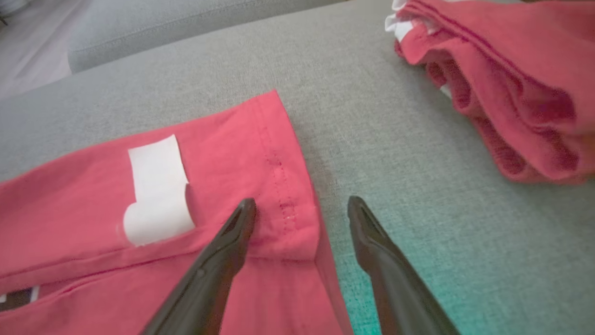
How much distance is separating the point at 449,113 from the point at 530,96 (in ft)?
0.17

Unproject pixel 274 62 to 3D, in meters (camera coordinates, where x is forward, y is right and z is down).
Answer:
(0.186, -0.020, -0.101)

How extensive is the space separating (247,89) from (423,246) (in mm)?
151

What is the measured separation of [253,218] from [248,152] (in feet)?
0.12

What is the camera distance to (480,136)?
0.13 meters

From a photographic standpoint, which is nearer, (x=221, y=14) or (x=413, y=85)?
(x=413, y=85)

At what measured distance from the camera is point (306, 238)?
0.09 meters

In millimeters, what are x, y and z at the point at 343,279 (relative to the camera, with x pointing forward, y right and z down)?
(98, 20, 40)

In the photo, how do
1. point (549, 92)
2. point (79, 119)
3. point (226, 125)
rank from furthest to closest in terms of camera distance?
1. point (79, 119)
2. point (226, 125)
3. point (549, 92)

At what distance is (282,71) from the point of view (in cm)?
17.6

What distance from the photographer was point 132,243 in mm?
96

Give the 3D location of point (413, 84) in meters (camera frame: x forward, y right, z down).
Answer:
(0.153, 0.078, -0.068)

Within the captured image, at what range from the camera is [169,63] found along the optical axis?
8.30 inches

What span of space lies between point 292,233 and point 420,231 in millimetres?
60

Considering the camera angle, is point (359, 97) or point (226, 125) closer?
point (226, 125)

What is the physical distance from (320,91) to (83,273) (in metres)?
0.16

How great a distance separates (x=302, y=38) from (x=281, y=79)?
66mm

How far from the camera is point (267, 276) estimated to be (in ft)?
0.31

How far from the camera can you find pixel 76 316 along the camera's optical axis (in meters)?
0.09

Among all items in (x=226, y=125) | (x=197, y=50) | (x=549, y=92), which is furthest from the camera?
(x=197, y=50)

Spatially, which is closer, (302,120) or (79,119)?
(302,120)

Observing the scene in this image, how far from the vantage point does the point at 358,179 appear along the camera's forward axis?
0.396 ft

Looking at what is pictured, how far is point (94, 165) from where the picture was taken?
12.1 centimetres
